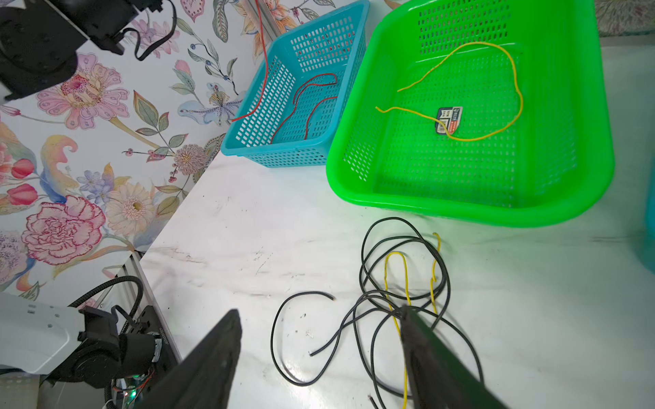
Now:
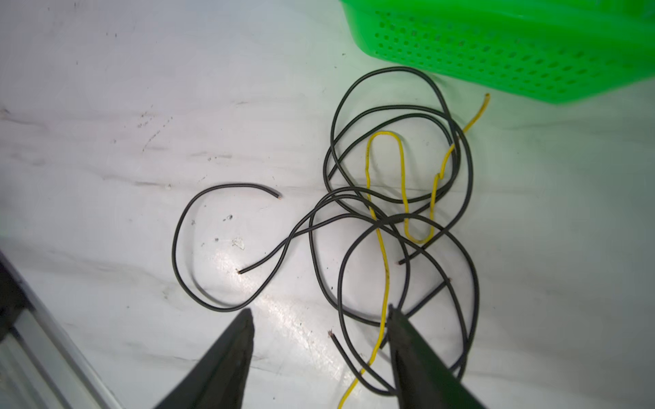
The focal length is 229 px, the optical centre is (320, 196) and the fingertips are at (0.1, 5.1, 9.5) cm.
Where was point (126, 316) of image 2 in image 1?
[239, 390]
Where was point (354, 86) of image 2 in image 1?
[371, 227]
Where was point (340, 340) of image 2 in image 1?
[376, 402]
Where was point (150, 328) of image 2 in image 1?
[253, 400]
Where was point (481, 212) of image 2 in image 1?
[469, 304]
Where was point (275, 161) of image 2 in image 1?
[330, 275]
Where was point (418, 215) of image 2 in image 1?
[424, 308]
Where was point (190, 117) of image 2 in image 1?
[282, 252]
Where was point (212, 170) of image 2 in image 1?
[293, 284]
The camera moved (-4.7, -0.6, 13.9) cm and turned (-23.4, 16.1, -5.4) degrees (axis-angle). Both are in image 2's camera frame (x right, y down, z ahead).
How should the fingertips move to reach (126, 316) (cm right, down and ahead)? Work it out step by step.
In image 1: (239, 390)
Lens distortion: small
With the camera's turn undone = (239, 390) rotated by (23.4, -16.1, 5.4) degrees = (171, 271)
Shift in x = 171 - 126 = 45 px
Pixels from centre = 171 - 320 = -149 px
Depth = (focal length * move right - pixels from centre * move ahead) / shift = (229 * (-4.7) - (-149) * 13.9) / 45 = (-1076.3 - (-2071.1)) / 45 = 994.8 / 45 = 22.1 cm
Right of the camera ~ -18.8 cm
Down from the camera ~ 10.8 cm
Offset = (right, down, depth) - fingertips = (-18.8, 10.8, 22.1) - (0.1, 5.1, 9.5) = (-18.9, 5.7, 12.6) cm
Between the fingers? no
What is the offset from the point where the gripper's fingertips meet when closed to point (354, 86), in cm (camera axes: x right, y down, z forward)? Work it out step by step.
In image 1: (371, 227)
Lens distortion: small, but non-square pixels can throw off triangulation
Estimated depth ~ 19.3 cm
Right of the camera ~ 2.9 cm
Down from the camera ~ -8.7 cm
Offset = (right, down, depth) - fingertips = (2.9, -8.7, 19.3) - (0.1, 5.1, 9.5) = (2.8, -13.8, 9.8) cm
Between the fingers? no
